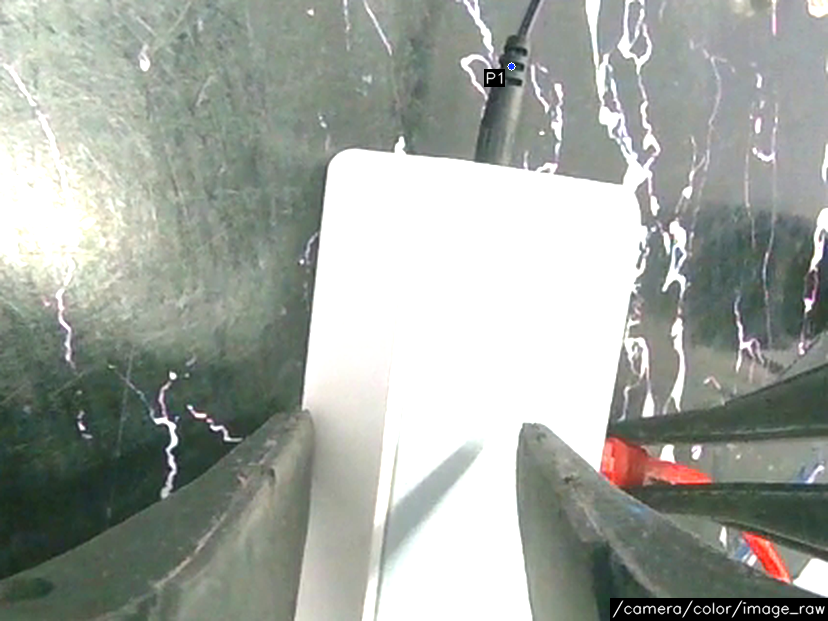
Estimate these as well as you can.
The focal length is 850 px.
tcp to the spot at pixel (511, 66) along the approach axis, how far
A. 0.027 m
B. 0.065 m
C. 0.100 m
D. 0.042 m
B
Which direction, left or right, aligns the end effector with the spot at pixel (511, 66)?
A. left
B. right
B
